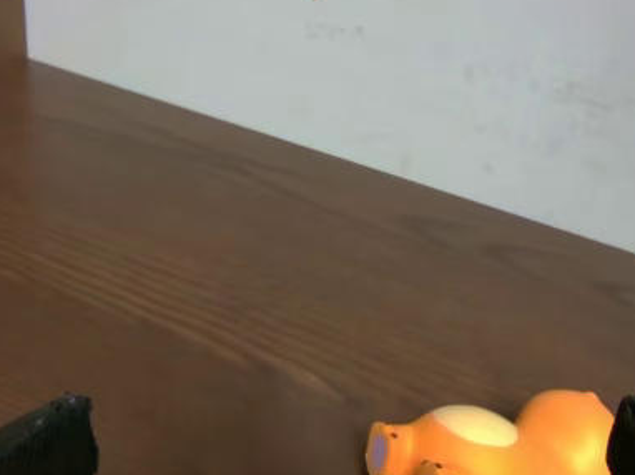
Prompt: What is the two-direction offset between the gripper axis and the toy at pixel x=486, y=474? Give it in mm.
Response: 58 millimeters right, then 109 millimeters down

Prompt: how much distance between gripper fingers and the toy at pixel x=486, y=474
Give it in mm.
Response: Approximately 147 millimeters

